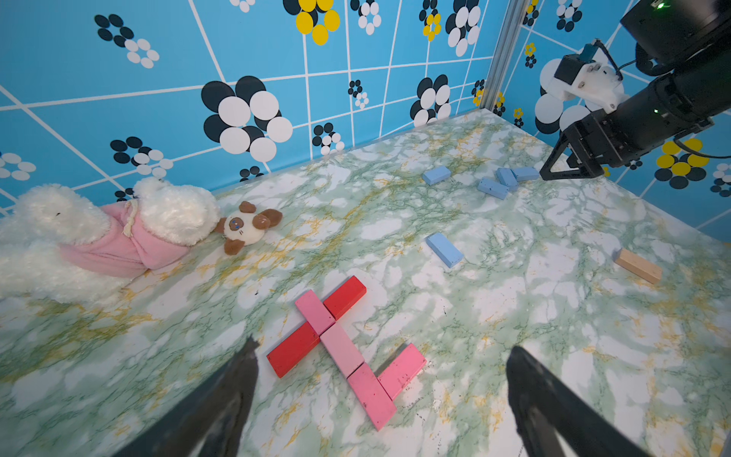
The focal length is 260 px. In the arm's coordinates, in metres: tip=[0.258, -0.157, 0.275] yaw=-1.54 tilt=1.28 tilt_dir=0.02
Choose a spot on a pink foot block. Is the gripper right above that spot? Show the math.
Pink foot block: at (310, 307)
Spot straight below the gripper: (368, 451)
Error right in the image ≈ -0.087 m
Error up in the image ≈ 0.147 m
Image right, in the arm's axes = (cos(yaw), sin(yaw)) = (cos(-1.54), sin(-1.54)) = (0.031, -1.000)
Image up, in the arm's axes = (-sin(yaw), cos(yaw)) = (1.000, 0.031)
Move = error right × image right + error up × image up = -0.087 × (0.031, -1.000) + 0.147 × (1.000, 0.031) = (0.144, 0.092) m
Goal = tip + move = (0.258, -0.157) + (0.144, 0.092) = (0.402, -0.065) m
Distance to move = √(0.144² + 0.092²) = 0.171 m
Lined up (within 0.02 m)? 0.171 ≥ 0.02, so no
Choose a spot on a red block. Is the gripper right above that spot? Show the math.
Red block: at (351, 291)
Spot straight below the gripper: (368, 451)
Error right in the image ≈ -0.030 m
Error up in the image ≈ 0.172 m
Image right, in the arm's axes = (cos(yaw), sin(yaw)) = (cos(-1.54), sin(-1.54)) = (0.031, -1.000)
Image up, in the arm's axes = (-sin(yaw), cos(yaw)) = (1.000, 0.031)
Move = error right × image right + error up × image up = -0.030 × (0.031, -1.000) + 0.172 × (1.000, 0.031) = (0.171, 0.035) m
Goal = tip + move = (0.258, -0.157) + (0.171, 0.035) = (0.429, -0.122) m
Distance to move = √(0.171² + 0.035²) = 0.175 m
Lined up (within 0.02 m)? 0.175 ≥ 0.02, so no
